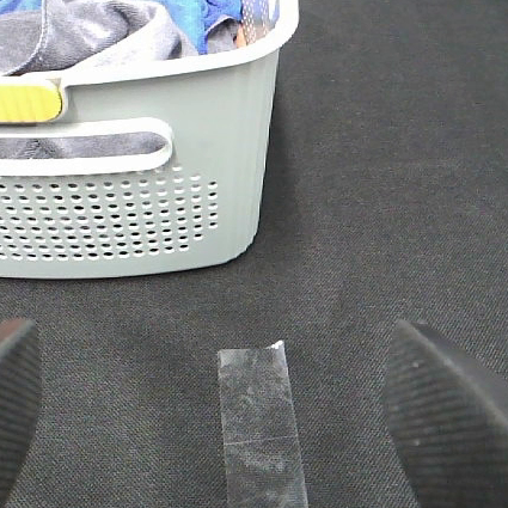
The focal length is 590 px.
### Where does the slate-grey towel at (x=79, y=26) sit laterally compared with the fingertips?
0.093 metres left

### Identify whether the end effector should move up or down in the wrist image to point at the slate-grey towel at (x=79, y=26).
up

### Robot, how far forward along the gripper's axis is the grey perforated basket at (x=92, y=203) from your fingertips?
about 0.236 metres

